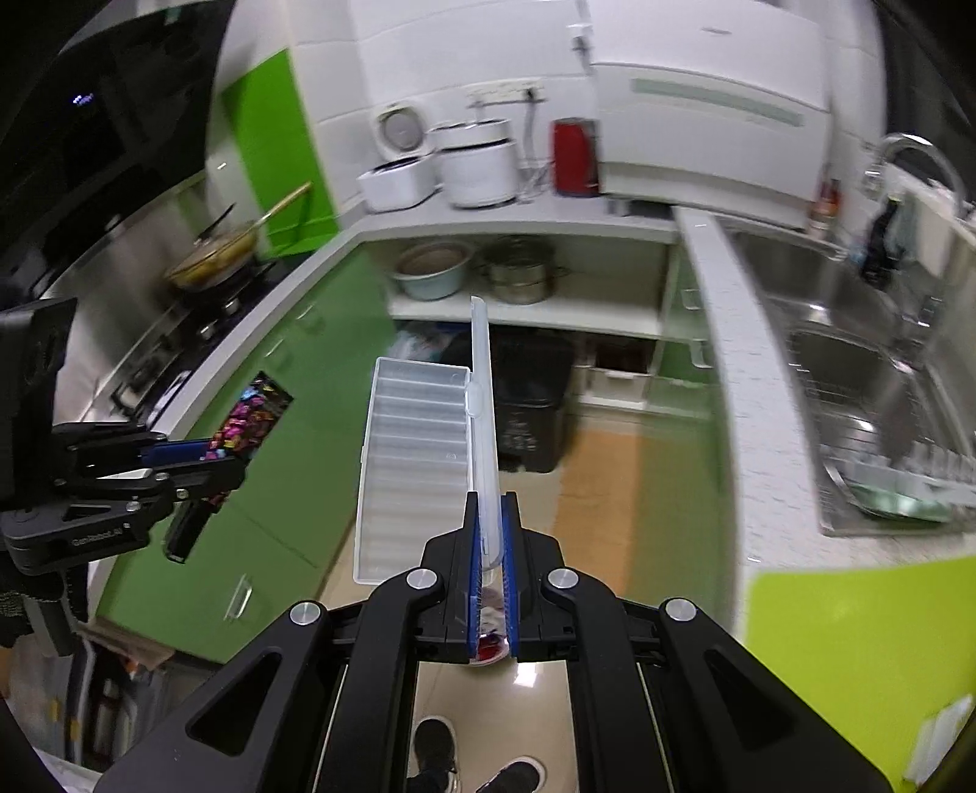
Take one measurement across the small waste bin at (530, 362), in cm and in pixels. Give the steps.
Real size ≈ 44.5 cm
Opposite edges: (523, 465), (532, 330)
Apparent size = √((532 − 523)² + (465 − 330)²) = 135 px
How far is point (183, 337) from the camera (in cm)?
78.4
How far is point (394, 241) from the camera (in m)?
1.203
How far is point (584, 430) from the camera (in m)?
1.367
